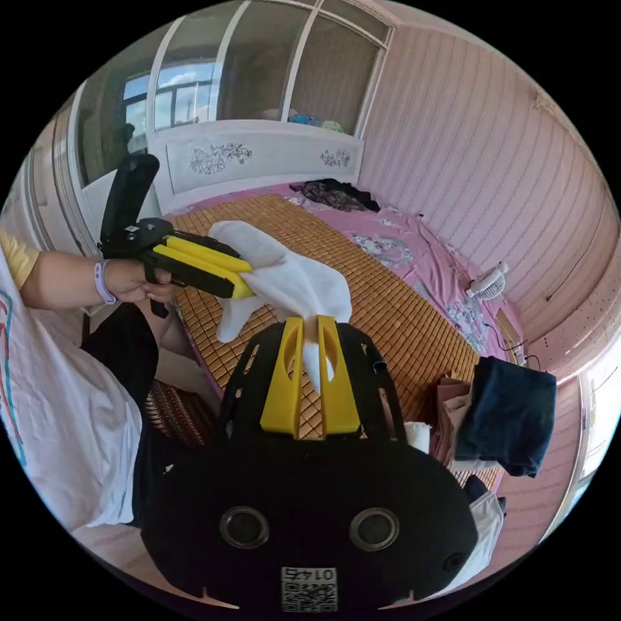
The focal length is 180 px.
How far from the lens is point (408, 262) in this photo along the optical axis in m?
0.827

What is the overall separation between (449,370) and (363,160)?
1883 mm

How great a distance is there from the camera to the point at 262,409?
0.206 feet

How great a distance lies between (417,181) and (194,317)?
5.953 ft

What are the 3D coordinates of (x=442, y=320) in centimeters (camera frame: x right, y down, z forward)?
(53.4, 1.1, 63.3)

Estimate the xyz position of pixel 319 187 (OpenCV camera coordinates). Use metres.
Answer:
(0.059, -0.920, 1.105)

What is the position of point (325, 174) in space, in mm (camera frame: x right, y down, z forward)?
(119, -1196, 1255)

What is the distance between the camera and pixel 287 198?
1006 mm

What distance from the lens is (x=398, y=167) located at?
1162 millimetres

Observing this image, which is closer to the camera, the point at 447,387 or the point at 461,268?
the point at 447,387

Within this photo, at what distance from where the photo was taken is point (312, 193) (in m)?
1.075

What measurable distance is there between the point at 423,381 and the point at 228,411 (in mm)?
572

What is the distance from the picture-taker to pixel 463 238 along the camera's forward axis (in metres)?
1.108

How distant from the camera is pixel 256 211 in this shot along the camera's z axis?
0.842m

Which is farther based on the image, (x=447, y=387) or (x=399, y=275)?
(x=399, y=275)

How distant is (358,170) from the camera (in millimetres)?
1400

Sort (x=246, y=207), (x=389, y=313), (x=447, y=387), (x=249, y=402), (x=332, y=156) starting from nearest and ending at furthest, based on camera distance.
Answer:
(x=249, y=402)
(x=447, y=387)
(x=389, y=313)
(x=246, y=207)
(x=332, y=156)

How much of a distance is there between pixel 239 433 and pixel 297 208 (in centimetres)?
110.0

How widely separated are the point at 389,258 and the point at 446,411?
0.700m

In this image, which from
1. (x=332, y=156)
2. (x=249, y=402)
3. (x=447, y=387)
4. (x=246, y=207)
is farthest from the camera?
(x=332, y=156)

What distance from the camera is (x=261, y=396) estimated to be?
6.7cm

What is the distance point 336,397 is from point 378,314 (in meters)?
0.558

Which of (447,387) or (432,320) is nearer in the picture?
(447,387)
